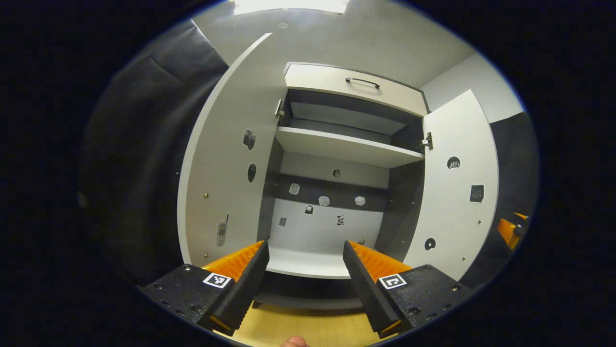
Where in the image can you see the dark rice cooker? Not visible
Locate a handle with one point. (362, 82)
